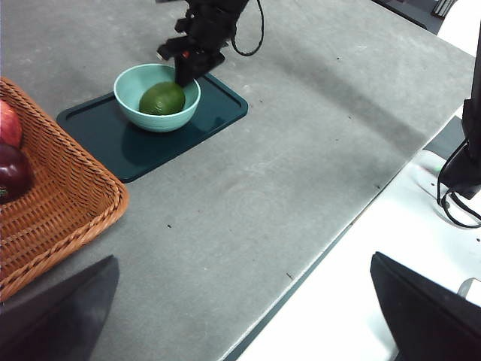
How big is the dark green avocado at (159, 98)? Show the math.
Actual size: about 6.3 cm
Edges: (140, 98), (185, 98)
Apparent size = 185 - 140 = 45 px
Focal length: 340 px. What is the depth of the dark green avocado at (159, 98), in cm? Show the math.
Distance = focal length * actual size / apparent size = 340 * 6.3 / 45 = 47.6 cm
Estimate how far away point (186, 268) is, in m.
0.39
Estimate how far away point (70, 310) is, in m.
0.09
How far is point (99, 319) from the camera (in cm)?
10.9
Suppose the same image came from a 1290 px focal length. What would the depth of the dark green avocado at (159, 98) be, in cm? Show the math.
Distance = focal length * actual size / apparent size = 1290 * 6.3 / 45 = 180.6 cm
